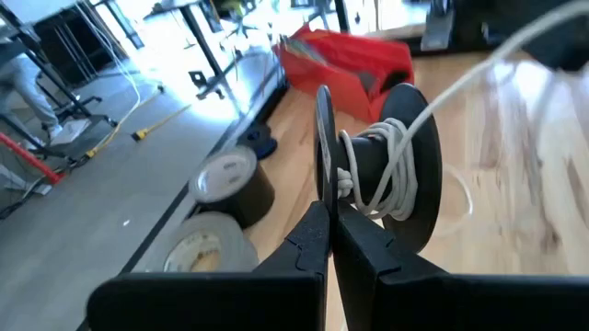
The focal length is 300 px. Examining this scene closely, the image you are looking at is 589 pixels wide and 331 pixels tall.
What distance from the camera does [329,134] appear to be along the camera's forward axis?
10.9cm

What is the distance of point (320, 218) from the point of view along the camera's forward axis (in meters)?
0.088

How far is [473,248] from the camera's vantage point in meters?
0.324

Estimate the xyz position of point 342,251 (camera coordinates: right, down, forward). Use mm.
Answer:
(13, 24, 85)

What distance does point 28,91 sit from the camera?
2.842 m

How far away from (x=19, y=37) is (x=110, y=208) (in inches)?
69.08

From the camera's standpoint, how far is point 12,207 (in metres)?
2.527

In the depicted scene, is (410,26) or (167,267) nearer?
(167,267)

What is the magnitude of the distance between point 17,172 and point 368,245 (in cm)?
367.4

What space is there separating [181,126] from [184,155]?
52.0 centimetres

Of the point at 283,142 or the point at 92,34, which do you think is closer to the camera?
the point at 283,142

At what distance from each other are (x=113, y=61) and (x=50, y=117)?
4.812ft

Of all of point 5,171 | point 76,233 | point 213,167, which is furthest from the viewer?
point 5,171

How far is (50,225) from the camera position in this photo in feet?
7.194

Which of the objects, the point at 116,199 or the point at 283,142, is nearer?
the point at 283,142

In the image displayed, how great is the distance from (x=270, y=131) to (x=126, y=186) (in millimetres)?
2169

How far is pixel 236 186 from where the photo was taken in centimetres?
41.6

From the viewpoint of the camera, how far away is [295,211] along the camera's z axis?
0.443 metres

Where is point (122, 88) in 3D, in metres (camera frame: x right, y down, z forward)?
(-2.304, -1.054, 3.895)

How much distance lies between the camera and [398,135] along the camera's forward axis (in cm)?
12.6

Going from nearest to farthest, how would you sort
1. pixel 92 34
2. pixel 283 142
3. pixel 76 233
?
1. pixel 283 142
2. pixel 76 233
3. pixel 92 34

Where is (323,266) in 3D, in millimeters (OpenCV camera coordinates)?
(6, 21, 63)

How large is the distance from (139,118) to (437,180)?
3597mm
